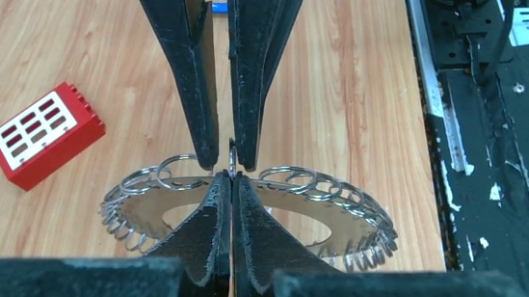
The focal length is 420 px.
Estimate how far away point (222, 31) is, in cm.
48.0
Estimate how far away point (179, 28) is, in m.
0.122
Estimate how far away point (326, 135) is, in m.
0.387
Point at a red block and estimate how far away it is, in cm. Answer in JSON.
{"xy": [57, 126], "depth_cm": 40.3}
